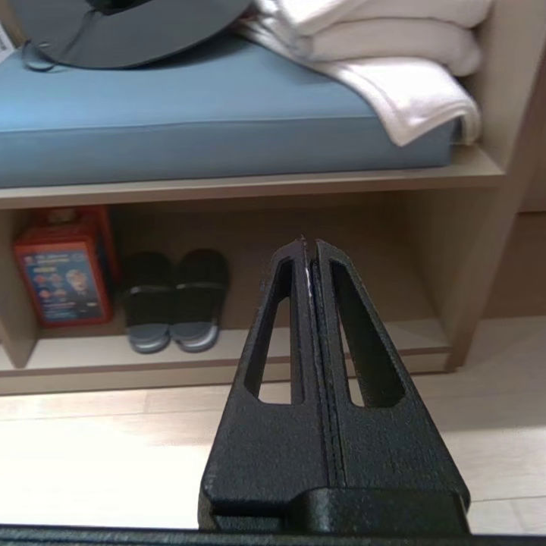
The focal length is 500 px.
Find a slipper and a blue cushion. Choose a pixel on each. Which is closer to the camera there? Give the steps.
Slipper: pixel (202, 277), depth ≈ 102.4 cm
Blue cushion: pixel (222, 112), depth ≈ 66.4 cm
Depths: 66.4 < 102.4
Answer: blue cushion
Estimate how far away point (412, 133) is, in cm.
65.2
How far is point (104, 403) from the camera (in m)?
0.926
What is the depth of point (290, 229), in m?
1.176
